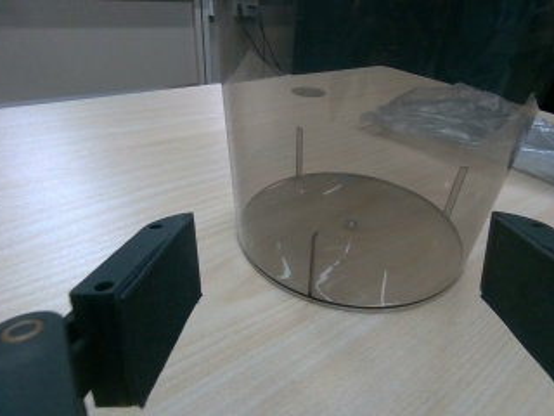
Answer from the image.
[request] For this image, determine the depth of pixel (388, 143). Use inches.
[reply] 5.4 inches
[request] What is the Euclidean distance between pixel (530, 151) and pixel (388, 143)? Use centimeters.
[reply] 28.3 centimeters
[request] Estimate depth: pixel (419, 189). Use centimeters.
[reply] 14.8 centimeters
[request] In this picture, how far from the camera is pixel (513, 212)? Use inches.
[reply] 10.4 inches
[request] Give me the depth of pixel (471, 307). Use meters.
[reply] 0.184 meters
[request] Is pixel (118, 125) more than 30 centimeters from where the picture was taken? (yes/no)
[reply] yes
